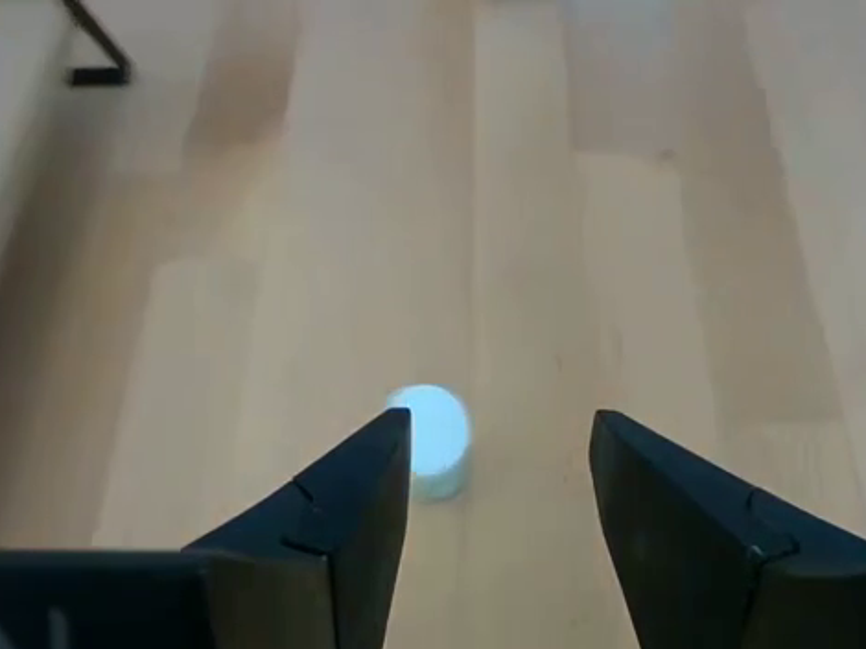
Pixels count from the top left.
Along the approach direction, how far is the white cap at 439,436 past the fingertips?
5.0 cm

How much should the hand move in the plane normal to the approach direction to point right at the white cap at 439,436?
1.4 cm to the left; 2.7 cm down

